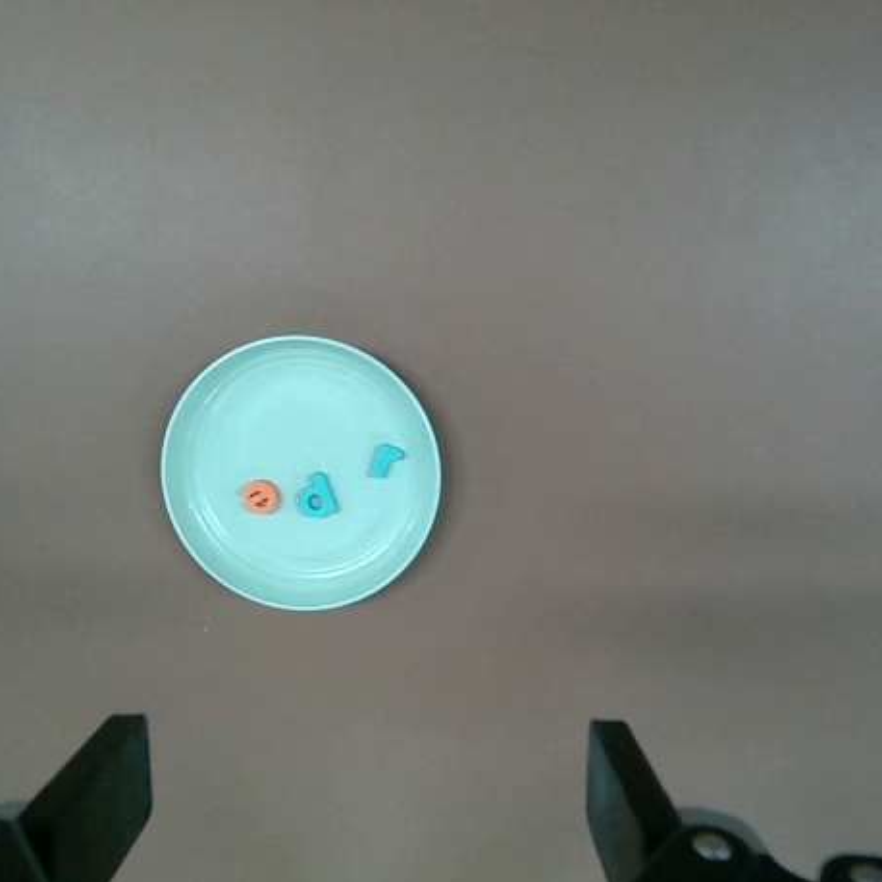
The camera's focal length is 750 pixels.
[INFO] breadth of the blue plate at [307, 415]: 20 cm
